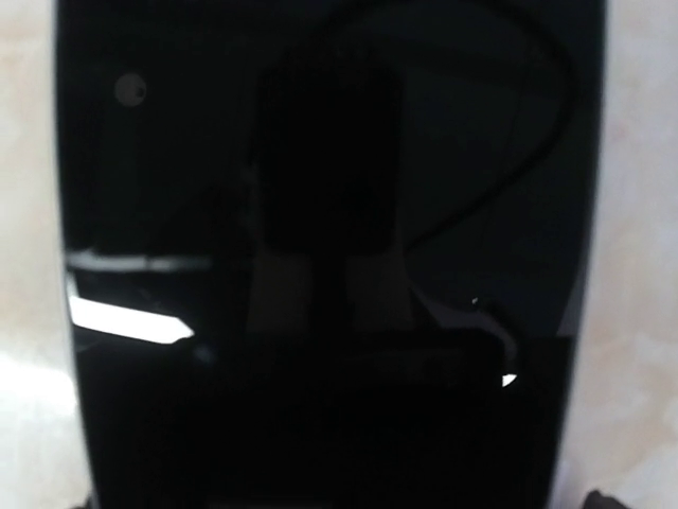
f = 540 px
Input: Tell me the distance between the camera and the point at x=587, y=42.
Output: It's about 8.3 centimetres away.
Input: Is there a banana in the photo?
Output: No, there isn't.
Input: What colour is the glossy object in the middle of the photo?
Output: The glossy object is black.
Input: Please report the distance between the lens and the phone seen at x=328, y=212.
Output: It's 8.5 centimetres away.
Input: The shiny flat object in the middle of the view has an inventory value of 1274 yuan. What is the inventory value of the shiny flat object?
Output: Its inventory value is 1274 yuan.
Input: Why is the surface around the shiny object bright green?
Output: The surface isn't bright green; it is a pale cream or beige colour.
Input: The phone seen at x=328, y=212 and the point at x=416, y=364: distance?
Output: The distance is about 3.0 centimetres.
Input: How far away from the viewer does the point at x=581, y=155 sit?
Output: Somewhere near 8.6 centimetres.
